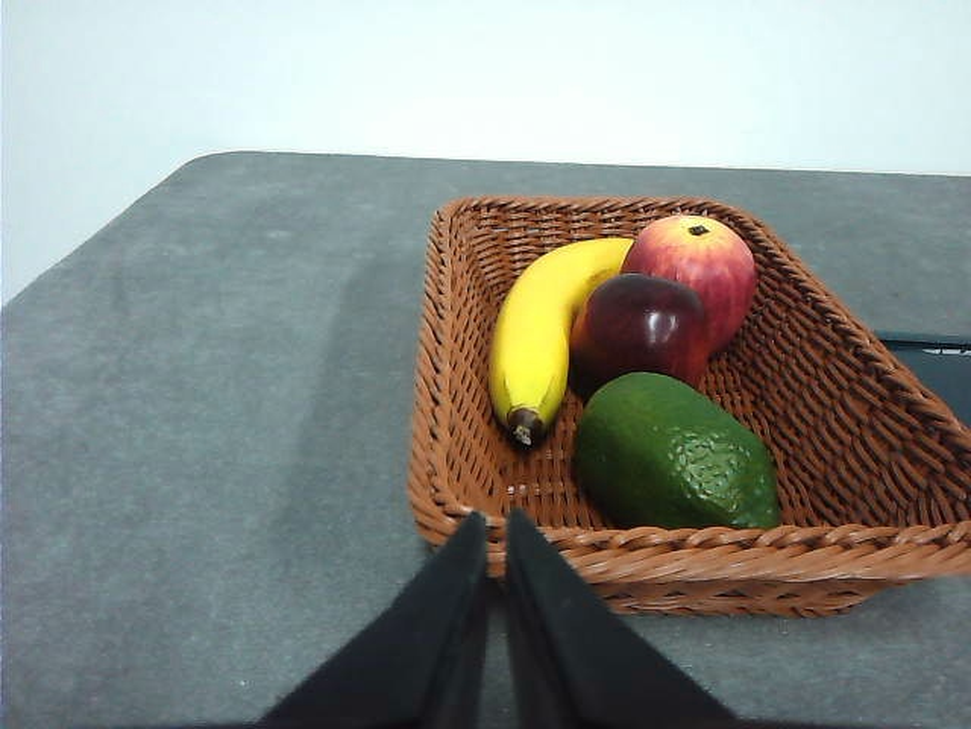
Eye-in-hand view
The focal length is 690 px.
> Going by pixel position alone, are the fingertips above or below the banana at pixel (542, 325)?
The fingertips appear below the banana at pixel (542, 325) in the photo.
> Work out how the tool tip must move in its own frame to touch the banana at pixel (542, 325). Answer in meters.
You'd move 0.020 m to the right, 0.023 m down and 0.199 m forward.
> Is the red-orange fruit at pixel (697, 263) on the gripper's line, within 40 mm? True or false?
False
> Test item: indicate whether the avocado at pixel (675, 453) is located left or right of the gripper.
Looks like right.
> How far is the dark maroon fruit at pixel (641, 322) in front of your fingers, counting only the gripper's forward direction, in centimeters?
Still 18.2 cm.
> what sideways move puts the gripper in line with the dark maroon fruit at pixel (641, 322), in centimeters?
Estimate: 6.2 cm to the right.
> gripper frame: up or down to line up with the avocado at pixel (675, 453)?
It's down.
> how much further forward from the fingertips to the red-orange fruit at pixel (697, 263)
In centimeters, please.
Looks like 22.4 cm.
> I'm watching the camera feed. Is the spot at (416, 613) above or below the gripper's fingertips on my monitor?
The spot at (416, 613) appears below the gripper's fingertips in the shot.
